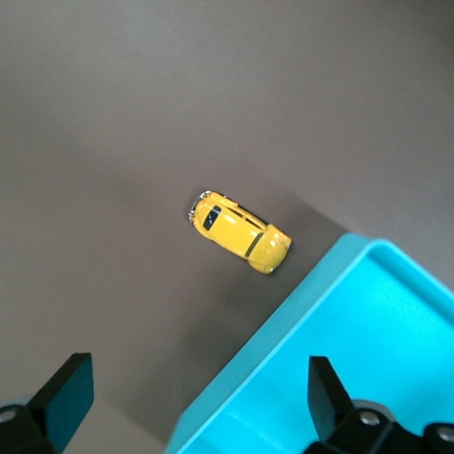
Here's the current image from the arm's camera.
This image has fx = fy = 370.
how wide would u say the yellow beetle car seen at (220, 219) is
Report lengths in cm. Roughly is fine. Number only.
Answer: 4
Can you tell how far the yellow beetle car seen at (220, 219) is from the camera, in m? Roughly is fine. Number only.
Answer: 0.37
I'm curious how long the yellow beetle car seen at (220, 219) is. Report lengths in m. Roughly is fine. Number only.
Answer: 0.11
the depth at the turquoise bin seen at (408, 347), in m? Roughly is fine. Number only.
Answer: 0.41
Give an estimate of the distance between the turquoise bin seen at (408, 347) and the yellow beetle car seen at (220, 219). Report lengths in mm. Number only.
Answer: 261
